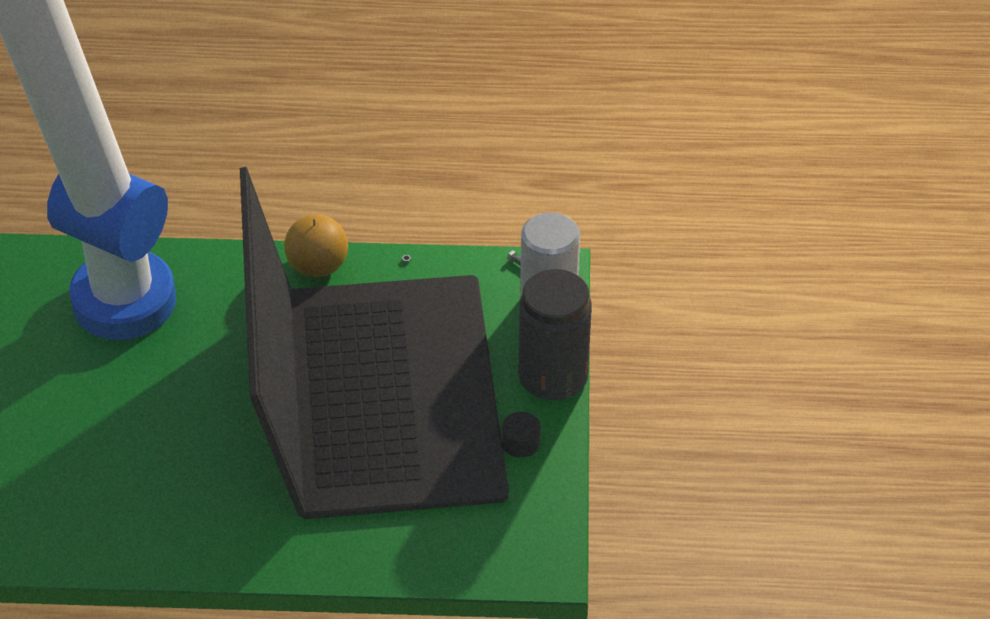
Question: For my lab report, what is the width of the cap? Use m.
Answer: About 0.04 m

Question: For my lab report, what is the width of the jar? Use m.
Answer: About 0.08 m

Question: how far apart the cap located at (520, 434) and the laptop located at (370, 386)
Use m.
Answer: About 0.19 m

Question: What is the maximum extent of the jar? Use m.
Answer: About 0.15 m

Question: Give me the range from the camera to the laptop. Use m.
Answer: About 2.46 m

Question: Tell me the distance between the camera and the cap. Use m.
Answer: About 2.40 m

